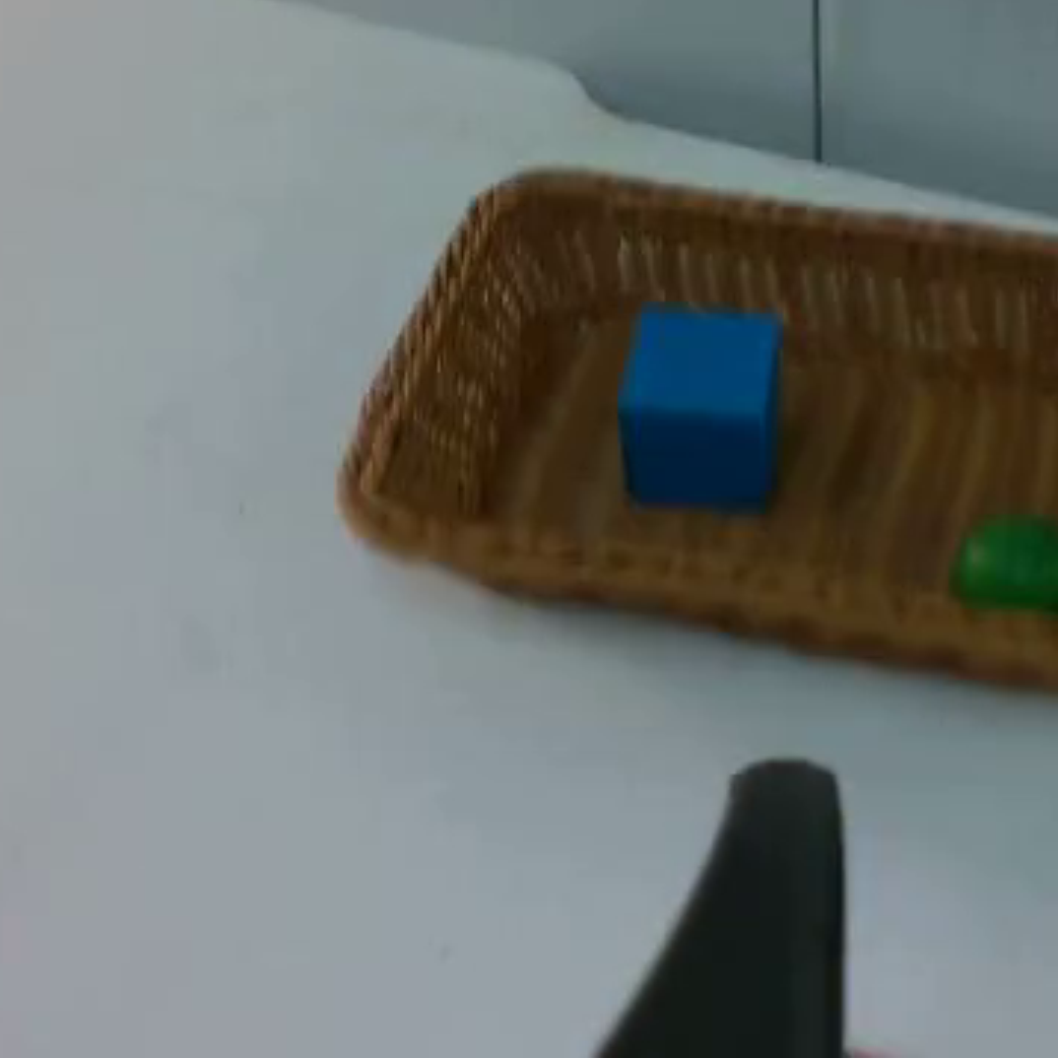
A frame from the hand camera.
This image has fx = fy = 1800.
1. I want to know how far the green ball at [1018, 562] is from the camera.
56.9 centimeters
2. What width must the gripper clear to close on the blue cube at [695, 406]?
5.2 centimeters
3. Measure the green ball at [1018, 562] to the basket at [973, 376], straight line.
12.8 centimeters
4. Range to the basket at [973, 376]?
68.1 centimeters
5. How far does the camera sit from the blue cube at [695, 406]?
60.0 centimeters
